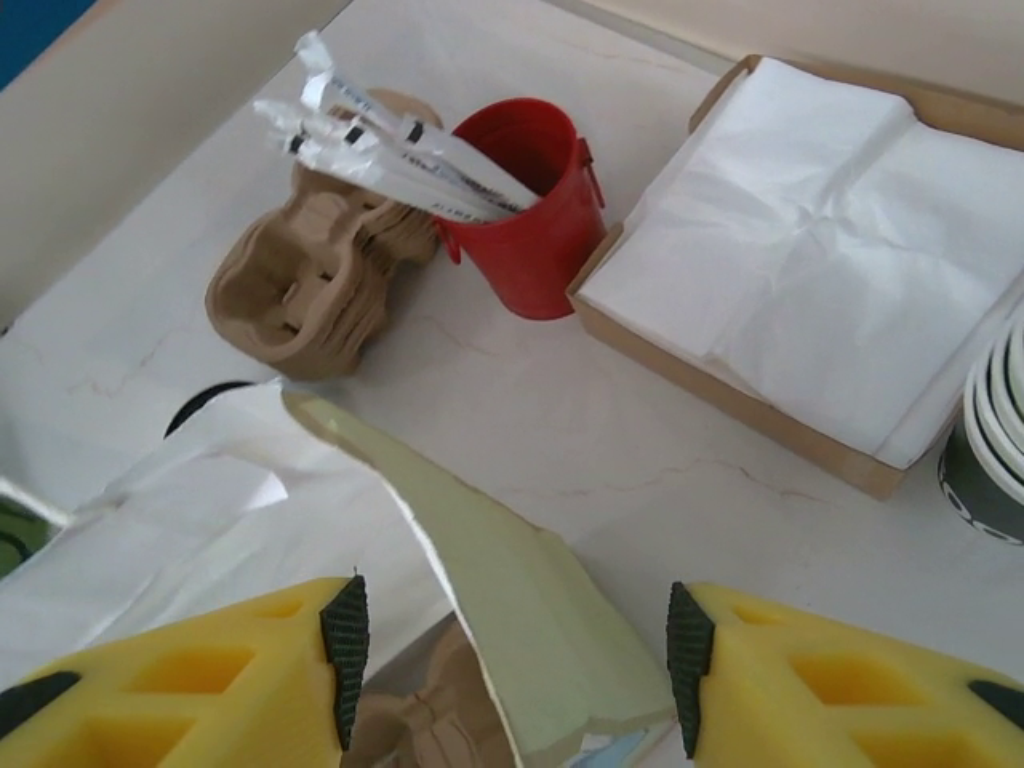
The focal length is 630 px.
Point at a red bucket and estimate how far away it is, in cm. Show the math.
Position in the image: (528, 255)
Edges: (507, 308), (543, 101)
Apparent size = √((543 − 507)² + (308 − 101)²) = 210 px
Actual size ≈ 13.8 cm
Distance = focal length × actual size / apparent size = 630 × 13.8 / 210 = 41.4 cm
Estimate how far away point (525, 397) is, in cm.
43.3
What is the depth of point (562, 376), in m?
0.430
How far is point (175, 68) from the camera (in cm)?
70.7
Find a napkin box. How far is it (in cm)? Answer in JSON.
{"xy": [989, 120], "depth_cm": 35.2}
